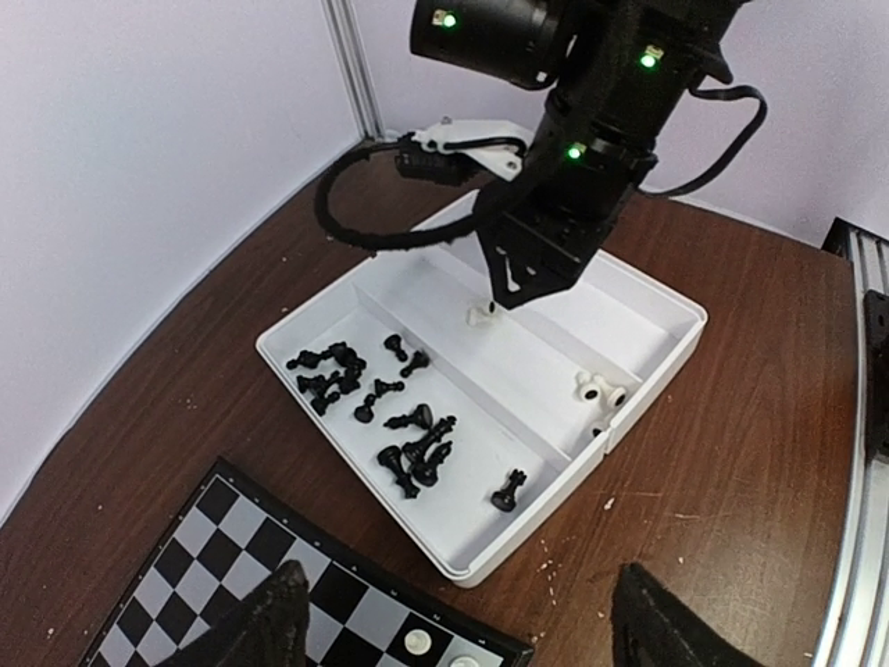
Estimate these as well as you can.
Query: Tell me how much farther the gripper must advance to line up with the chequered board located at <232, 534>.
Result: 6.0 inches.
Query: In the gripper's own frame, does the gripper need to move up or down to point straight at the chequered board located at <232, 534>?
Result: Down.
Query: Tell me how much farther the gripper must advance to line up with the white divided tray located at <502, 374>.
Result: 10.6 inches.
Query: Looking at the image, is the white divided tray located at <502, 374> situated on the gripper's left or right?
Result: Right.
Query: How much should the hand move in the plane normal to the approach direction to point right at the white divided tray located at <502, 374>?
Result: Right by 1.3 inches; down by 3.4 inches.
